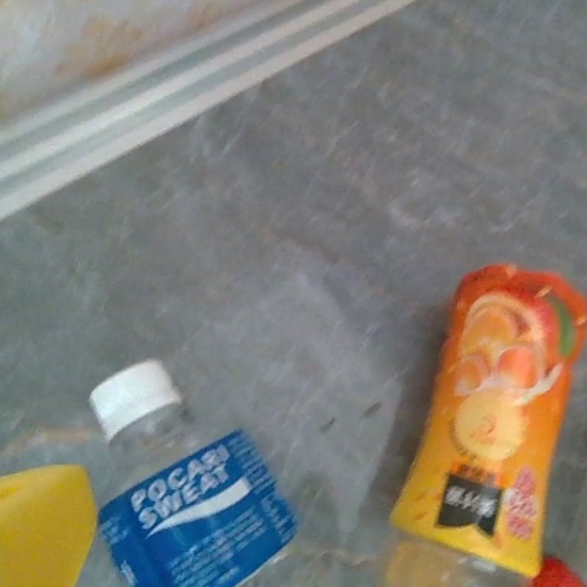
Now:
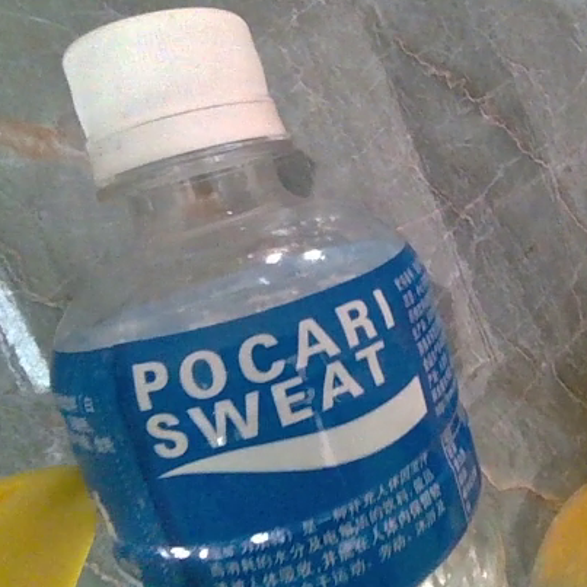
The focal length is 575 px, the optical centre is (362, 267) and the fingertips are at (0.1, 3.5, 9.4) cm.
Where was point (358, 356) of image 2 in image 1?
[213, 473]
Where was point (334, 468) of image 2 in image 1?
[208, 518]
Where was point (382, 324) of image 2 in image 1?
[224, 456]
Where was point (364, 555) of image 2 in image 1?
[225, 551]
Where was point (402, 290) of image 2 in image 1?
[233, 444]
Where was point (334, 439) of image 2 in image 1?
[207, 506]
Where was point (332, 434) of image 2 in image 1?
[206, 505]
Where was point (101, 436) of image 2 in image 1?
[122, 531]
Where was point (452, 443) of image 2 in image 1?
[268, 505]
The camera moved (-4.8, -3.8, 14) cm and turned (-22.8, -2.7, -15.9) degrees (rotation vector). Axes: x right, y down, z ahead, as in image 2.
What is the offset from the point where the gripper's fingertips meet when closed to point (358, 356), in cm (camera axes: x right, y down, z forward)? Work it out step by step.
In image 1: (213, 473)
Lens distortion: small
Without the rotation = (213, 473) rotated by (22.8, 2.7, 15.9) degrees = (231, 196)
Shift in y = 196 - 356 = -160 px
Pixels from centre = 196 - 267 = -71 px
Depth = (focal length × move down - pixels from centre × move ahead) / shift = (575 × (-3.8) - (-71) × 14) / (-160) = (-2185 - (-994)) / (-160) = -1191 / (-160) = 7.4 cm
Right of the camera = (x - centre x) × depth / focal length = (358 - 362) × 7.4 / 575 = -0.1 cm
Down from the camera = (y - centre y) × depth / focal length = (356 - 267) × 7.4 / 575 = 1.1 cm
Offset = (right, down, depth) - fingertips = (-0.1, 1.1, 7.4) - (0.1, 3.5, 9.4) = (-0.2, -2.4, -2.0) cm
Between the fingers? no
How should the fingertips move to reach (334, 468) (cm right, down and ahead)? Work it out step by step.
In image 1: (208, 518)
Lens distortion: small
Without the rotation = (208, 518) rotated by (22.8, 2.7, 15.9) degrees = (219, 233)
Shift in y = 233 - 468 = -235 px
Pixels from centre = 233 - 267 = -34 px
Depth = (focal length × move down - pixels from centre × move ahead) / shift = (575 × (-3.8) - (-34) × 14) / (-235) = (-2185 - (-476)) / (-235) = -1709 / (-235) = 7.3 cm
Right of the camera = (x - centre x) × depth / focal length = (334 - 362) × 7.3 / 575 = -0.4 cm
Down from the camera = (y - centre y) × depth / focal length = (468 - 267) × 7.3 / 575 = 2.6 cm
Offset = (right, down, depth) - fingertips = (-0.4, 2.6, 7.3) - (0.1, 3.5, 9.4) = (-0.5, -0.9, -2.1) cm
Between the fingers? maybe
